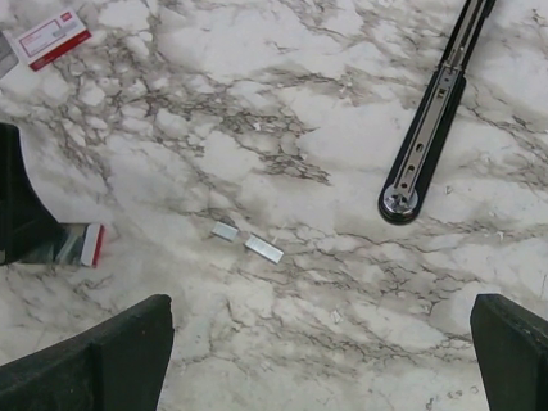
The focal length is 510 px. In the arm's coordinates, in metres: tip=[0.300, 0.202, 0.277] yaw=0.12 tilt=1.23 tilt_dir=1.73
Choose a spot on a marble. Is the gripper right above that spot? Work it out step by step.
Marble: pixel (247, 81)
Spot straight below the gripper: (361, 378)
Error right in the image ≈ -0.105 m
Error up in the image ≈ 0.277 m
Image right, in the arm's axes = (cos(yaw), sin(yaw)) = (cos(0.12), sin(0.12)) = (0.993, 0.120)
Image up, in the arm's axes = (-sin(yaw), cos(yaw)) = (-0.120, 0.993)
Move = error right × image right + error up × image up = -0.105 × (0.993, 0.120) + 0.277 × (-0.120, 0.993) = (-0.138, 0.262) m
Goal = tip + move = (0.300, 0.202) + (-0.138, 0.262) = (0.162, 0.464) m
Length of the move = √((-0.138)² + 0.262²) = 0.296 m
Lined up (within 0.02 m)? 0.296 ≥ 0.02, so no
